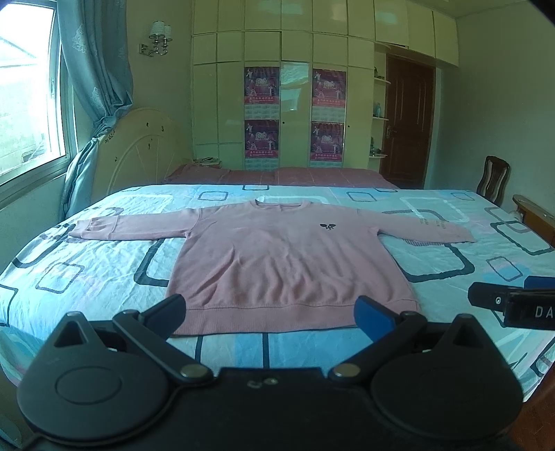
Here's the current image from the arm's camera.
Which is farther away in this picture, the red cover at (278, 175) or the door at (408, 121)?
The more distant is the door.
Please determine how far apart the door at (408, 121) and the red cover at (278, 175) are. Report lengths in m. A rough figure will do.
I'd say 2.39 metres.
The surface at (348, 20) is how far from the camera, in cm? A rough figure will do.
It's 210 centimetres away.
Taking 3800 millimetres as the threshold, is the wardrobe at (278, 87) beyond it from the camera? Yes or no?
no
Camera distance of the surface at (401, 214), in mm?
Depth: 823 millimetres.
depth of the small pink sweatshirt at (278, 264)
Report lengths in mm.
I'd estimate 550 millimetres.
